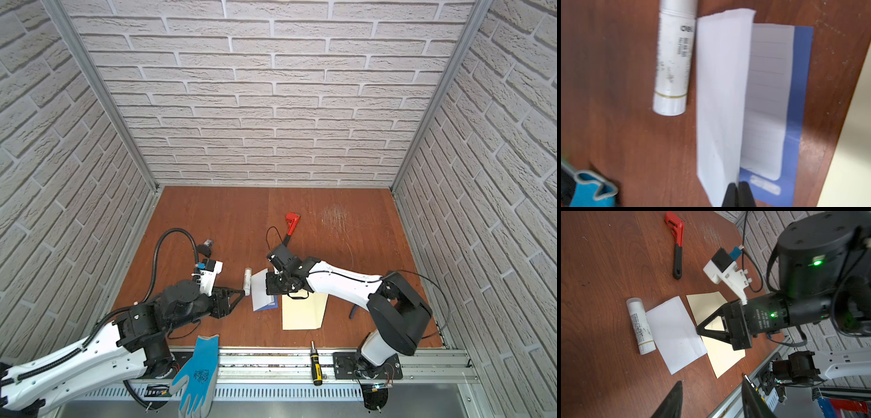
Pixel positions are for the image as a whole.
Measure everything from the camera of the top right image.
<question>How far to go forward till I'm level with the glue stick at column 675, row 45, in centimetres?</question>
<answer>7.5 cm</answer>
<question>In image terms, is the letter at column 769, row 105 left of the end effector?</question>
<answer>no</answer>
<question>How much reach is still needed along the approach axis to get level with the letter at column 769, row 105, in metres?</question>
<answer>0.055 m</answer>
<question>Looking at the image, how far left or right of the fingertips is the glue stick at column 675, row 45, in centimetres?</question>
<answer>left 4.2 cm</answer>
